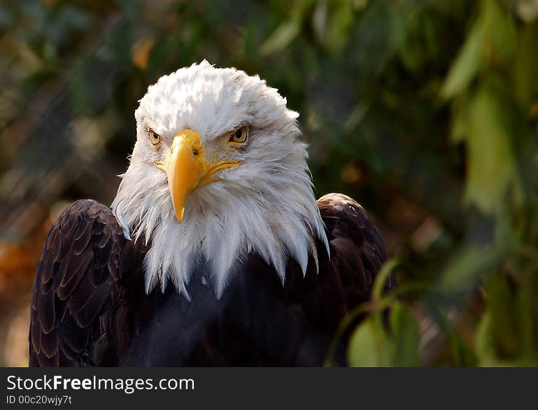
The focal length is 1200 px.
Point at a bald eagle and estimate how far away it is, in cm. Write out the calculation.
Pixel: (205, 242)
Endpoints: (31, 339), (310, 183)
Size in the image = sqrt((310 - 31)^2 + (339 - 183)^2) = 320 px
Actual size: about 21.0 cm
Distance = focal length * actual size / size in the image = 1200 * 21.0 / 320 = 78.8 cm
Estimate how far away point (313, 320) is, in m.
0.782
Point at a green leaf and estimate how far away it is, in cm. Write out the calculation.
Pixel: (489, 152)
Endpoints: (486, 85), (490, 213)
Size in the image = sqrt((490 - 486)^2 + (213 - 85)^2) = 128 px
Actual size: about 8.9 cm
Distance = focal length * actual size / size in the image = 1200 * 8.9 / 128 = 83.4 cm
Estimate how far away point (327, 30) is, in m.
0.939
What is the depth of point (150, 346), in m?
0.767
